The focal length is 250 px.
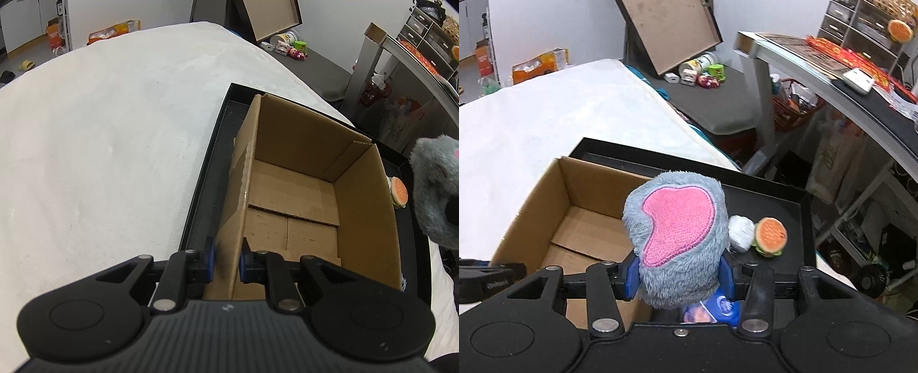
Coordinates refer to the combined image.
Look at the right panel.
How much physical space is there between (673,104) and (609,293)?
2.032 feet

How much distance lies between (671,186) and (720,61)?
0.843 meters

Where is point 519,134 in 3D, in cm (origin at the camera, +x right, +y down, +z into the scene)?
(-35.8, -11.2, 44.9)

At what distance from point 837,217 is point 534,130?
865 millimetres

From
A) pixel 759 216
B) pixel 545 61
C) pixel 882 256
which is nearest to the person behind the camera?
pixel 759 216

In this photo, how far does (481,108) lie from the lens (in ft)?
1.627

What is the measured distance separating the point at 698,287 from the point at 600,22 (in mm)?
1761

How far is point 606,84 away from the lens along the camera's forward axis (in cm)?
61.5

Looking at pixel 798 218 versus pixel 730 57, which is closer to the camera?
pixel 798 218

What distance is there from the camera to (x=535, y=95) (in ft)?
1.814

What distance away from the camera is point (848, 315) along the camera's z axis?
0.053m

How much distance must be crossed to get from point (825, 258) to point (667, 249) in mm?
911

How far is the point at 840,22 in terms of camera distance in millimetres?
450

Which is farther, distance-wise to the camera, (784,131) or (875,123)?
(784,131)

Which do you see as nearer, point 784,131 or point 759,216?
point 759,216

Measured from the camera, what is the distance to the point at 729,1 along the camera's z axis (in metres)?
0.825

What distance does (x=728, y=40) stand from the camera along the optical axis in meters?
0.912

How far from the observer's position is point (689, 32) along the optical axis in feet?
2.549

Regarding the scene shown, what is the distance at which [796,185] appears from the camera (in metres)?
0.778

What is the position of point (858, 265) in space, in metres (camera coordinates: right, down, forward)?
(0.570, 0.259, 0.682)

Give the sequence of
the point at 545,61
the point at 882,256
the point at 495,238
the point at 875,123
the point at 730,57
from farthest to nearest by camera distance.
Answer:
the point at 545,61, the point at 730,57, the point at 882,256, the point at 495,238, the point at 875,123

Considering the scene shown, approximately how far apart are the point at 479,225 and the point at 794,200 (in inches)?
21.27

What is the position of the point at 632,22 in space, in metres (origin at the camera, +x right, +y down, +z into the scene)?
(-0.162, -0.486, 0.630)
